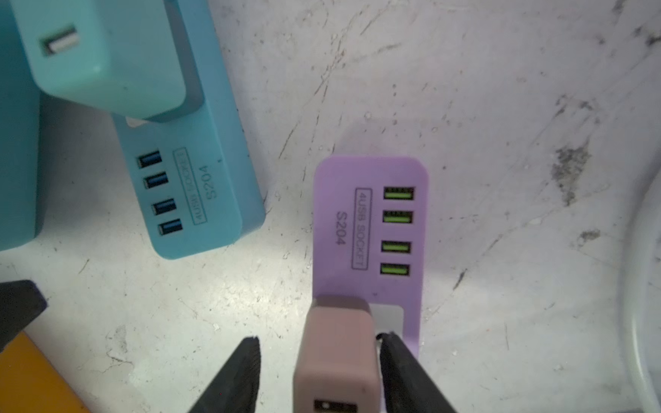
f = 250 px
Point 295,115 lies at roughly 0.138 m from the camera.
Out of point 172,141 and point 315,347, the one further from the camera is point 172,141.
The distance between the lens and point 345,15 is 0.130 m.
